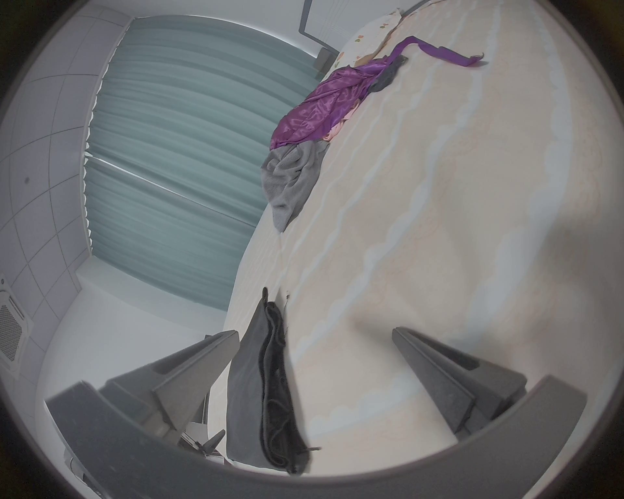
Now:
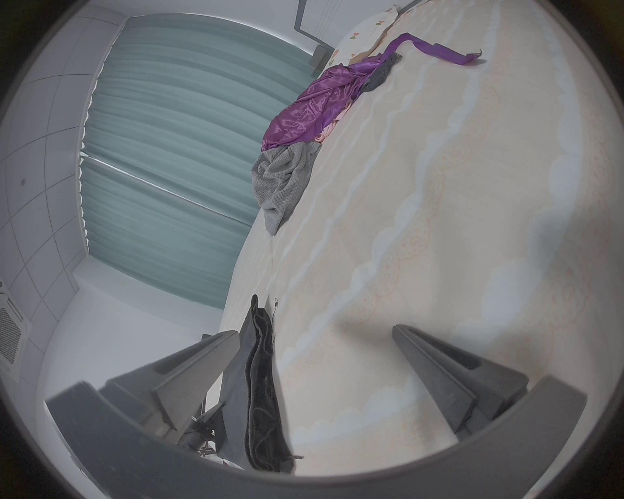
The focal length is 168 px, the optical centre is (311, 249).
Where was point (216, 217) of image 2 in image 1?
[220, 217]
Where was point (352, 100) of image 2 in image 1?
[360, 100]
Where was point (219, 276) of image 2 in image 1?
[223, 276]
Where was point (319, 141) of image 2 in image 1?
[327, 140]
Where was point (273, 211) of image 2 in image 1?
[282, 207]
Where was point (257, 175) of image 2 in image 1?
[266, 172]
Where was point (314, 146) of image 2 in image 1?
[322, 145]
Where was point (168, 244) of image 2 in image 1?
[172, 244]
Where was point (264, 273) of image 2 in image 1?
[272, 269]
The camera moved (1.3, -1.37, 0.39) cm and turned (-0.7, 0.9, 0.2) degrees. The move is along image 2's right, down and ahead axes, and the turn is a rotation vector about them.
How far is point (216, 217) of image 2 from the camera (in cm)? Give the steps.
Match in image 1: (220, 217)
Lens distortion: too large to triangulate
Estimated depth ≈ 160.8 cm
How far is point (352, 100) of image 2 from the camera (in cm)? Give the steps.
Match in image 1: (360, 100)
Lens distortion: too large to triangulate
Estimated depth ≈ 27.9 cm
